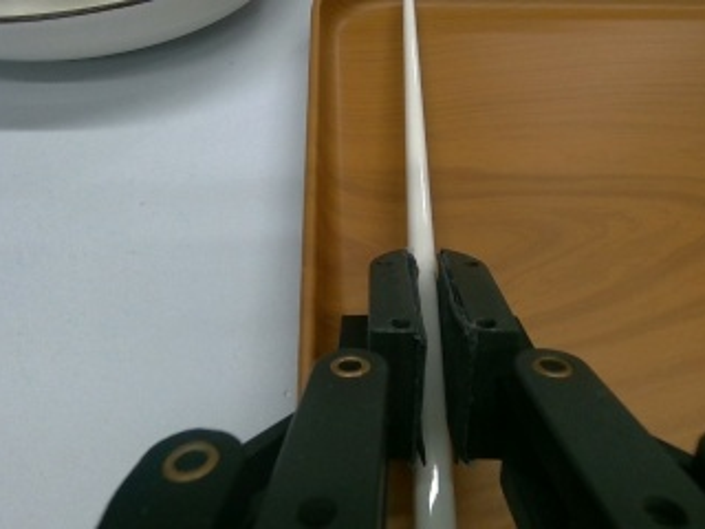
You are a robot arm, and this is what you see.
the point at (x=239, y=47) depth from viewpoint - 181 mm
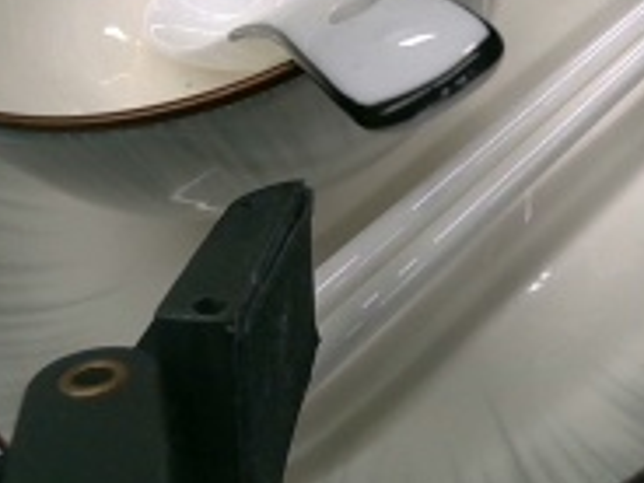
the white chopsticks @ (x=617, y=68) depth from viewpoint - 154 mm
